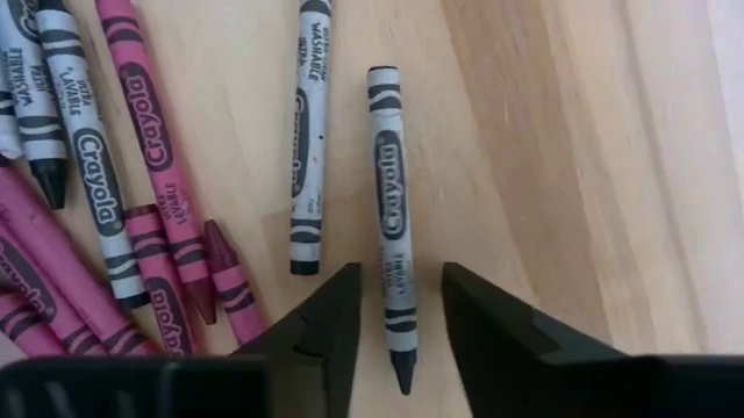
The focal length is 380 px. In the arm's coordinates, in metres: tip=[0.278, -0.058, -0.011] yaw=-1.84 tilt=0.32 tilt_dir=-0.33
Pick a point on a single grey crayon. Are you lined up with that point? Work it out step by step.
Single grey crayon: pixel (391, 209)
Where the gripper would land: (404, 276)
Gap right in the image ~ -0.005 m
Gap up in the image ~ 0.019 m
Image right, in the arm's axes = (cos(yaw), sin(yaw)) = (cos(-1.84), sin(-1.84)) = (-0.266, -0.964)
Image up, in the arm's axes = (-sin(yaw), cos(yaw)) = (0.964, -0.266)
Move = gap right * image right + gap up * image up = -0.005 * (-0.266, -0.964) + 0.019 * (0.964, -0.266) = (0.020, 0.000) m
Target = tip + move = (0.278, -0.058) + (0.020, 0.000) = (0.298, -0.058) m
Distance to move = sqrt(0.020**2 + 0.000**2) = 0.02000 m
Lined up (within 0.02 m)? 0.02000 >= 0.02, so no
